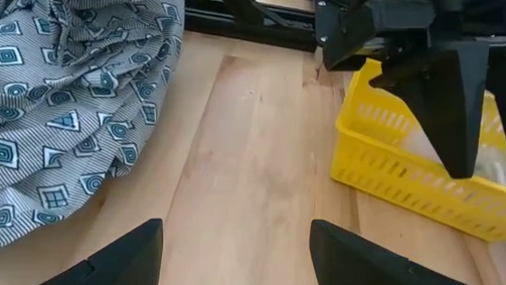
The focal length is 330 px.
The sideways direction that takes the gripper away from the small yellow basket near x=486, y=208 is left.
If the grey-blue cloth near x=14, y=138 were picked up and set down at the small yellow basket near x=486, y=208, it would have traveled across the image to the right.
In image terms, the vertical direction the grey-blue cloth near x=14, y=138 must move to reach the small yellow basket near x=486, y=208 is down.
